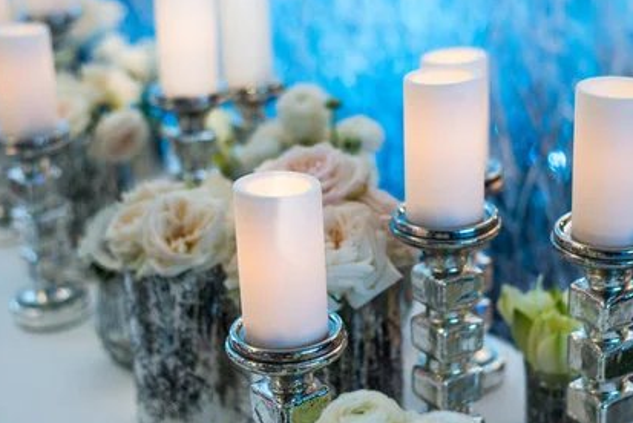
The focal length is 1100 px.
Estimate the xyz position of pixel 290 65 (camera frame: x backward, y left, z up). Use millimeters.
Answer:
(-2554, 61, 342)

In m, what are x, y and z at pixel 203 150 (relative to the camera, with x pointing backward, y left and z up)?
(-1.37, 0.14, 0.08)

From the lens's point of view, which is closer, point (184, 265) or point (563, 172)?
point (184, 265)

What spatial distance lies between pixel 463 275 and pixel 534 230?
0.75m

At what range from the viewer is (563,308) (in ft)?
3.42

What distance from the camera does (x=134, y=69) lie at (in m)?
1.64

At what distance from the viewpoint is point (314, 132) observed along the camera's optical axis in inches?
47.4

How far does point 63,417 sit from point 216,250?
275 mm

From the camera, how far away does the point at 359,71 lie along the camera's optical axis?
217cm

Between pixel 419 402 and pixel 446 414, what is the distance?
40 cm

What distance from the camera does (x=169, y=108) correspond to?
135cm

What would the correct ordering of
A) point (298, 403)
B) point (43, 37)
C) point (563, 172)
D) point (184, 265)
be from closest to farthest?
1. point (298, 403)
2. point (184, 265)
3. point (43, 37)
4. point (563, 172)

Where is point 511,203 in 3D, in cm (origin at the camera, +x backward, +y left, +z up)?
(-169, -30, 1)

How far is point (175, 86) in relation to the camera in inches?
53.3

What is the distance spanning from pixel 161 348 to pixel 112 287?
0.54 ft

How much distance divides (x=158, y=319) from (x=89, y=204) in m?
0.53

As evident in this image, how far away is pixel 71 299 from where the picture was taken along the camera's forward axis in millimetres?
1369

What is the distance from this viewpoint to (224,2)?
138 centimetres

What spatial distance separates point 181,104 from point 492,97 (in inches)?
23.6

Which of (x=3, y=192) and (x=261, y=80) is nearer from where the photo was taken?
(x=261, y=80)

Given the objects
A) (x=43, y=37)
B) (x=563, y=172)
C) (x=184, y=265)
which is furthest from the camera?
(x=563, y=172)

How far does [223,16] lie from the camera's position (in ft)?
4.57

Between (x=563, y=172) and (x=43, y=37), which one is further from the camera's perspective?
(x=563, y=172)
